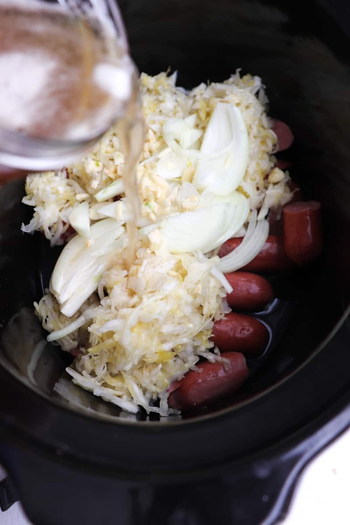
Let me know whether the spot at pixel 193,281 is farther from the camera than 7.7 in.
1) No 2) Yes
2)
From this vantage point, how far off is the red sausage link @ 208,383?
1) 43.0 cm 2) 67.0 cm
1)
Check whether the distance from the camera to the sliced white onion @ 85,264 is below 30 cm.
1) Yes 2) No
2)
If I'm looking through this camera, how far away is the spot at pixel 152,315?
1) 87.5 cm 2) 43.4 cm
2)
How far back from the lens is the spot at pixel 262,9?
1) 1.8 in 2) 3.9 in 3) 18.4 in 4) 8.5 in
3)
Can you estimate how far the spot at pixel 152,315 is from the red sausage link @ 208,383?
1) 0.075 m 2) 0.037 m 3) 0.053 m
3)
